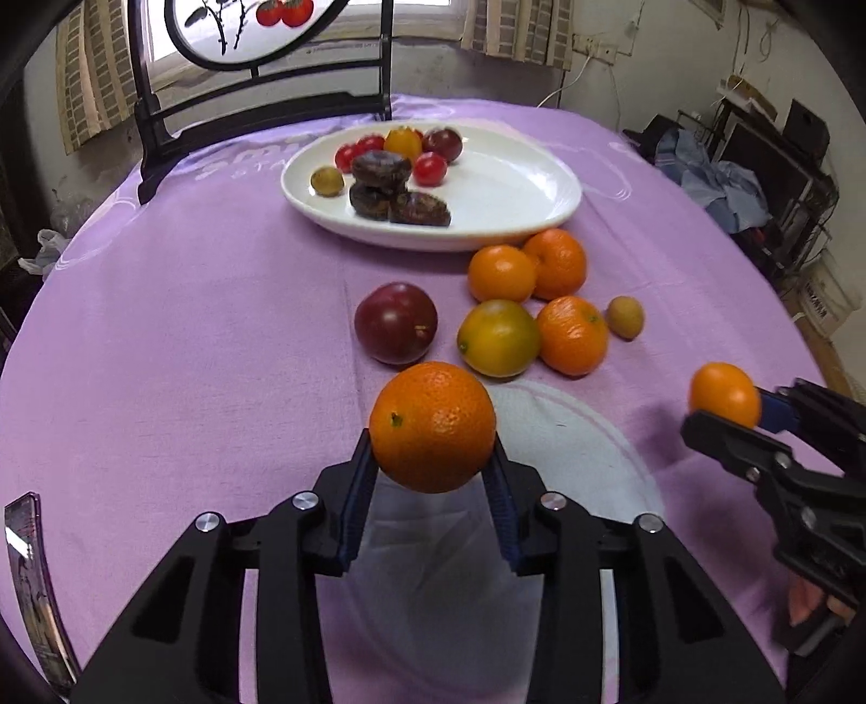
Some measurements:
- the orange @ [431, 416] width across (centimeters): 4
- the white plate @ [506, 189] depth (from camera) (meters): 0.27
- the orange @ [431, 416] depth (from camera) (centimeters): 10
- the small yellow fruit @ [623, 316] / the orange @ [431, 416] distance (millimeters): 152
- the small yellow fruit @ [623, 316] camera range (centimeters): 18
